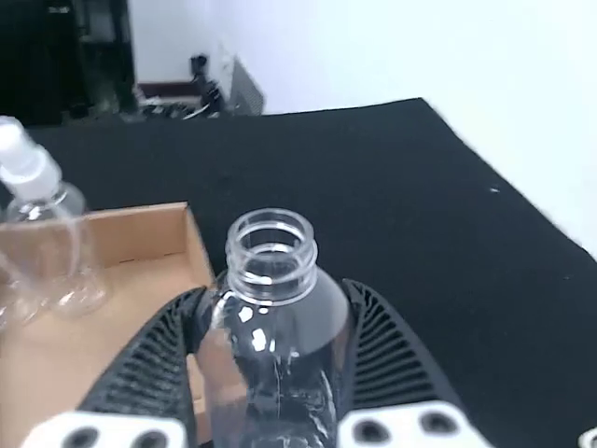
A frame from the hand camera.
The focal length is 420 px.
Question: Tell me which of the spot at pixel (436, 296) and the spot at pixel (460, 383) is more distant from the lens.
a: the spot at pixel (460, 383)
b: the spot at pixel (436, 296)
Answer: b: the spot at pixel (436, 296)

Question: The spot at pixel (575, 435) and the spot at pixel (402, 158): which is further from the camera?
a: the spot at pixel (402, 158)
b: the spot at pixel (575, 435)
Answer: a: the spot at pixel (402, 158)

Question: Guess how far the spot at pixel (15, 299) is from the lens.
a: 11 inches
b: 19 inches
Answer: a: 11 inches

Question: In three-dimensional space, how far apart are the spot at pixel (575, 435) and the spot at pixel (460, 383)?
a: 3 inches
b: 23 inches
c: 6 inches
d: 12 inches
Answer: a: 3 inches

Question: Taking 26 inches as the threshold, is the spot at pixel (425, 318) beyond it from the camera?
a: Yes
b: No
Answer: b: No

